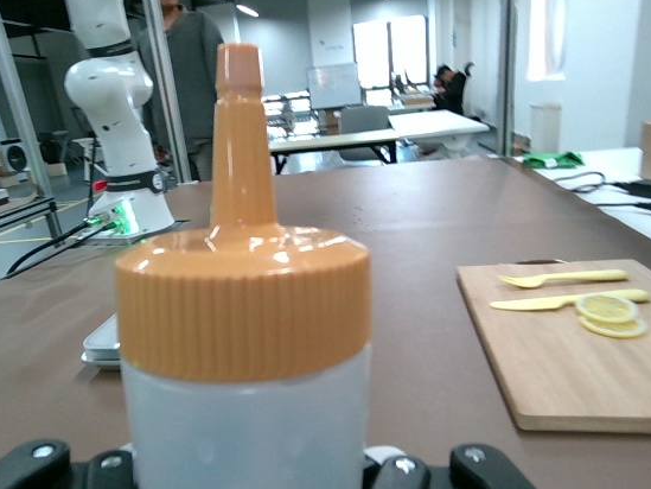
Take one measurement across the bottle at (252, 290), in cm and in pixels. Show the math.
Real size: about 4.9 cm
Endpoints: (115, 290), (370, 290)
Size in pixels = 370 - 115 = 255 px
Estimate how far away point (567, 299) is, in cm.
52.8
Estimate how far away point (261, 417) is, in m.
0.079
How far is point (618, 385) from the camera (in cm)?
39.1
